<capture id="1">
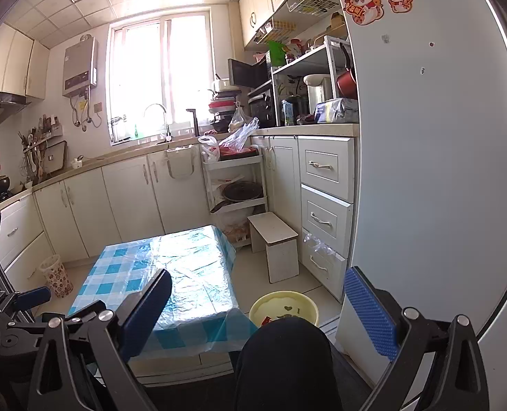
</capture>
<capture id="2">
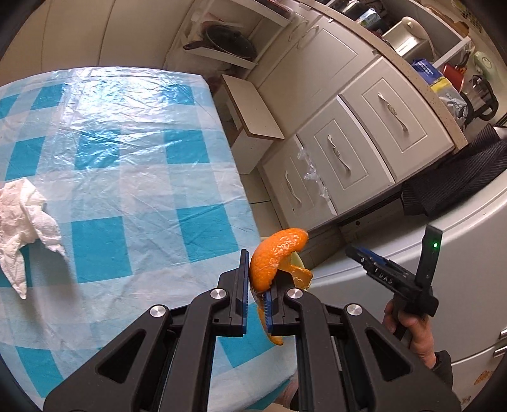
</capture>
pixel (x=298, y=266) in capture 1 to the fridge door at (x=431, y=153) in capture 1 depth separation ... 88.7 cm
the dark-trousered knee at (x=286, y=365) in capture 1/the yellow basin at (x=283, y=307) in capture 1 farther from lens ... The yellow basin
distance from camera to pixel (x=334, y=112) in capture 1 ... 67.4 cm
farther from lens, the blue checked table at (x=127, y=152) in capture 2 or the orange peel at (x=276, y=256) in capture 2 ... The blue checked table
